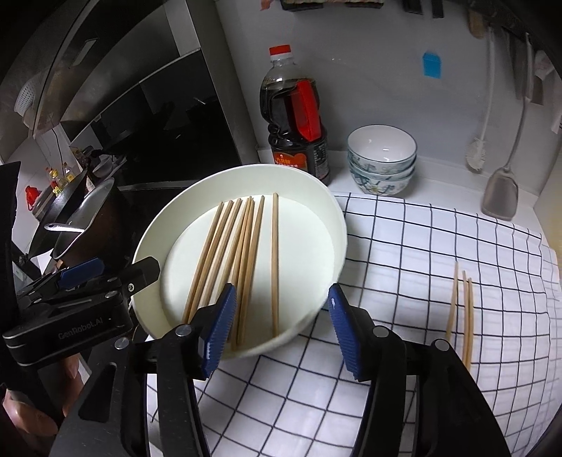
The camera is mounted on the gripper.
- Say which is more distant from the camera: the counter at pixel x=439, y=246 or point x=297, y=416. Answer in a sentence.
- In this photo, of the counter at pixel x=439, y=246 and point x=297, y=416, the more distant one is the counter at pixel x=439, y=246.
- Say which is more distant from the camera: point x=333, y=80 or point x=306, y=321. Answer in a sentence.
- In this photo, of point x=333, y=80 and point x=306, y=321, the more distant one is point x=333, y=80.
- Which is the far one, point x=298, y=268 or point x=260, y=194? Answer in a sentence.
- Between point x=298, y=268 and point x=260, y=194, the more distant from the lens is point x=260, y=194.
- Distance of point x=305, y=231 from the lens? Answer in a sentence.
- Point x=305, y=231 appears at a camera distance of 30.4 centimeters.
